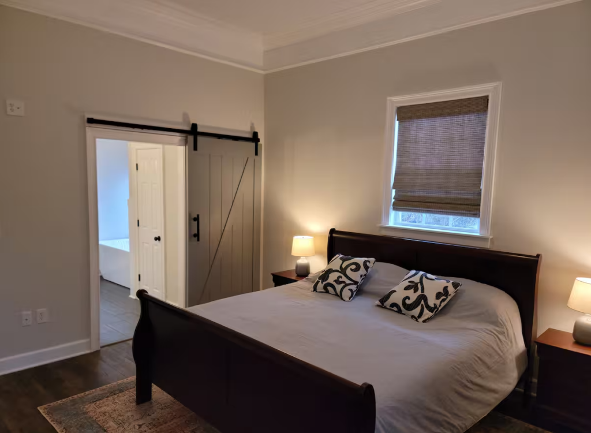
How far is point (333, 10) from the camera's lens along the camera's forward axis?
12.4 ft

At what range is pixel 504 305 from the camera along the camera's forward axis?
110 inches

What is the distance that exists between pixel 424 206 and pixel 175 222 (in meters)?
2.69

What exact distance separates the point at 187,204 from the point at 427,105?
2.50 metres

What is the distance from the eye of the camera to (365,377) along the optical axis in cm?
194

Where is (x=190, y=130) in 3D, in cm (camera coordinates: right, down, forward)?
(-107, -88, 418)

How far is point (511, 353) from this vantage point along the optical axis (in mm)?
2654

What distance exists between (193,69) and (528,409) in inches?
160

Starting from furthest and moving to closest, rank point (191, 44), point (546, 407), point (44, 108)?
point (191, 44) → point (44, 108) → point (546, 407)

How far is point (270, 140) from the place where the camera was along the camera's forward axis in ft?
15.8

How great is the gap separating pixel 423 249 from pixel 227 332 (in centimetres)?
195

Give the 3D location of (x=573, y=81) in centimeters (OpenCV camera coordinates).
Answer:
(188, -91, 278)

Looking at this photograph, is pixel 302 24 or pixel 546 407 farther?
pixel 302 24

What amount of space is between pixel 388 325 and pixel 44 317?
2741 mm

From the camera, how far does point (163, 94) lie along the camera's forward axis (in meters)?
3.95

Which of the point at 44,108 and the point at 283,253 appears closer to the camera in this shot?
the point at 44,108

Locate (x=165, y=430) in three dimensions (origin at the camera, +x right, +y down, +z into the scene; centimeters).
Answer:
(-80, 132, 252)

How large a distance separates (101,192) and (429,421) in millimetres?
6310

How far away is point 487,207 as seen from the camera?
3189 millimetres

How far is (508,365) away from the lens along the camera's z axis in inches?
102

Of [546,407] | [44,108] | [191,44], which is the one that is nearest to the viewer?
[546,407]

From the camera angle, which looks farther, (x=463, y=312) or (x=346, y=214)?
(x=346, y=214)

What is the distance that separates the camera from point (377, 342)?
7.81 feet
